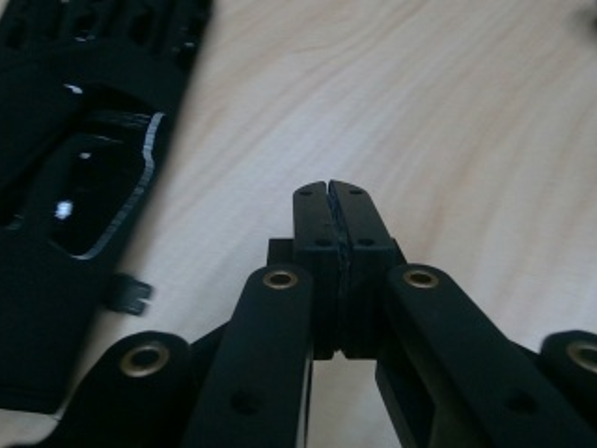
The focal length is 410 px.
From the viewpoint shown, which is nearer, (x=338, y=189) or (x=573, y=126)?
(x=338, y=189)

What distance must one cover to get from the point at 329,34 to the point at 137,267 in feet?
0.452

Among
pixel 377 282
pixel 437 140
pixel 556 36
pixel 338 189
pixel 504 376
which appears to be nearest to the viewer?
pixel 504 376

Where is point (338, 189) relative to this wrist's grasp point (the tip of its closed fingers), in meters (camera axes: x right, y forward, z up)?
(0.001, 0.006, 0.012)

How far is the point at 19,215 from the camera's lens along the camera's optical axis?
0.145 m

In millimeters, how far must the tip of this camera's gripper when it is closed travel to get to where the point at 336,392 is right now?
56

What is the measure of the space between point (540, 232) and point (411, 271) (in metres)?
0.098

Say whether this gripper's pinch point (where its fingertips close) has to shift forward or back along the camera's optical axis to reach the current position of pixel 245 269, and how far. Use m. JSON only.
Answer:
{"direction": "forward", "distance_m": 0.037}

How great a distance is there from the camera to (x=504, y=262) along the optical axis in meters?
0.146

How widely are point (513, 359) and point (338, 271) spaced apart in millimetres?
37

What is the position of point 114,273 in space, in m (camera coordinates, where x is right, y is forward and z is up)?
(-0.066, 0.146, -0.018)

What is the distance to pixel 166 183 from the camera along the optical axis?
164 millimetres

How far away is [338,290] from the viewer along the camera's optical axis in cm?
8.7

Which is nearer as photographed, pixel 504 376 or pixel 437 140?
pixel 504 376

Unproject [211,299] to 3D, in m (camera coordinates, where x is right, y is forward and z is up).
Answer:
(-0.031, 0.145, -0.027)

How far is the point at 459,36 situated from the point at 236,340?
0.617ft

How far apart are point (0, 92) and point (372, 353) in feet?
0.565

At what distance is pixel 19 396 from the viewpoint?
0.127 meters

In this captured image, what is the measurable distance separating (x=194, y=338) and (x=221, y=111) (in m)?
0.097

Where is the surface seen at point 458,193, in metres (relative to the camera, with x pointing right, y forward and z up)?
(0.062, 0.157, 0.012)

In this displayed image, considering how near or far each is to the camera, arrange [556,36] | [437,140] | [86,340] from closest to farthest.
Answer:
[86,340], [437,140], [556,36]

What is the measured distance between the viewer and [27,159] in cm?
15.3

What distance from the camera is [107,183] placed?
15.2cm

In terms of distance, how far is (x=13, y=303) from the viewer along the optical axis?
13.4 cm

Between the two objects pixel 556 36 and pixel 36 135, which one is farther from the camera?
pixel 556 36

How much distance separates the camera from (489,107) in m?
0.173

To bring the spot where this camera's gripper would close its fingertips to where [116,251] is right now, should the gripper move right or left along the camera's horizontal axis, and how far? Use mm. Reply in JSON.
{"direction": "left", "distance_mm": 76}
